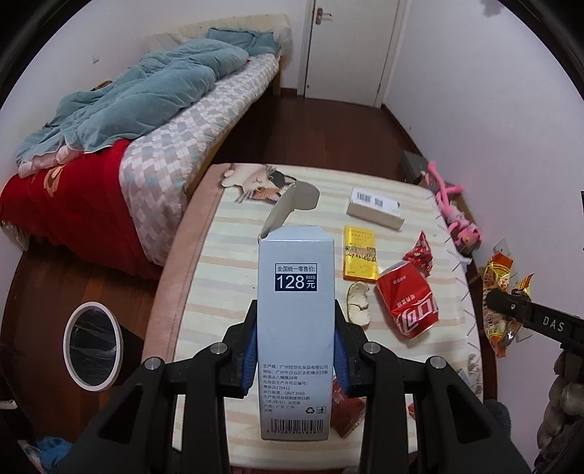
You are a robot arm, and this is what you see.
The point at (233,233) from the point at (263,349), distance, in centimeters? Roughly is fine. Format: JSON
Answer: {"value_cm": 31}
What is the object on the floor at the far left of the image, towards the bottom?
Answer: It is a round object with a white rim and a dark centre.
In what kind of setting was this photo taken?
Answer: The photo was taken indoors, in a room that appears to be a bedroom.
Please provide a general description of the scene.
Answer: The photo shows a room with white walls and a brown floor, in which a light-coloured table holds a variety of small items. Bedding is piled on the left, and a closed door is visible at the back. Dark gripper parts extend into the view from the bottom and right edges.
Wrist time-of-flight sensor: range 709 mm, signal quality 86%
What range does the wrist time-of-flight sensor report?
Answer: The wrist time-of-flight sensor reports a range of 709 mm.
